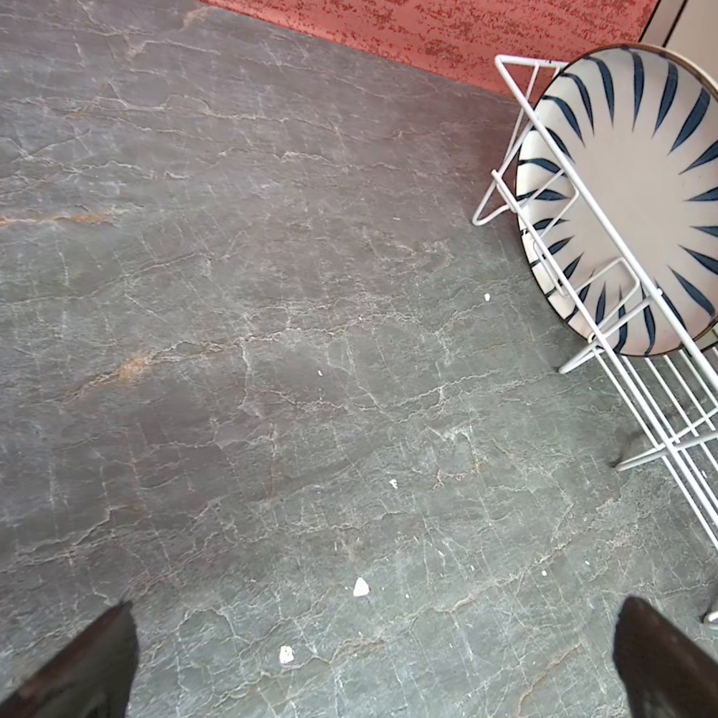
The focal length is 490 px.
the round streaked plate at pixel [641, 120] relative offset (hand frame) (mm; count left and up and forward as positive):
[-175, 73, 277]
